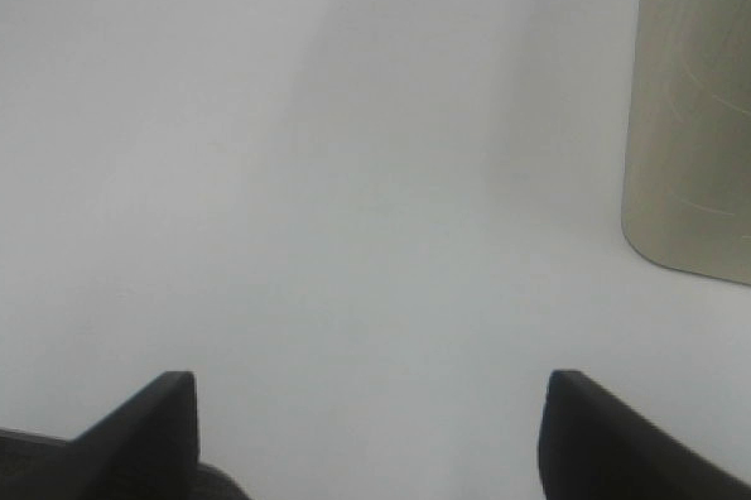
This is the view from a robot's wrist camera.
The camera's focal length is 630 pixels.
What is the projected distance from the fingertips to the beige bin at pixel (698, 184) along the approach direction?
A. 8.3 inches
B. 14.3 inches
A.
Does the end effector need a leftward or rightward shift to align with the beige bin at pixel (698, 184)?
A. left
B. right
B.
